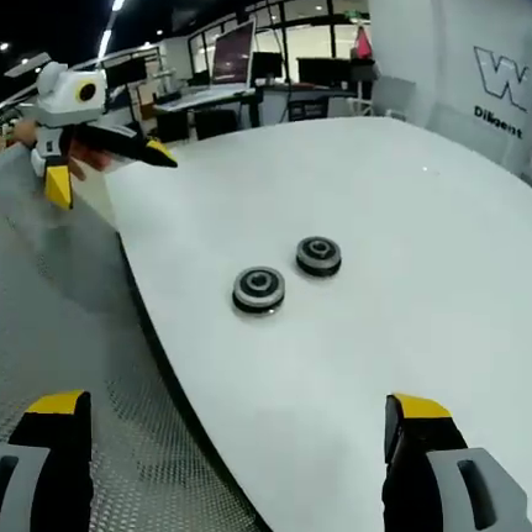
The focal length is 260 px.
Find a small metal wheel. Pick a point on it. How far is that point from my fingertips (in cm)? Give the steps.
Where the fingertips would meet: pixel (246, 387), depth: about 12.5 cm
Small metal wheel: pixel (258, 288), depth: about 20.3 cm
Forward = object depth - fingertip depth = 20.3 - 12.5 = 7.8 cm
Right of the fingertips: about 1.1 cm
Down from the fingertips: about -4.6 cm
Total distance = sqrt(forward^2 + right^2 + down^2) = sqrt(7.8^2 + 1.1^2 + (-4.6)^2) = 9.1 cm
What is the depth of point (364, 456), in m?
0.119
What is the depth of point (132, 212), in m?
0.335
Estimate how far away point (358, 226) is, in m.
0.278
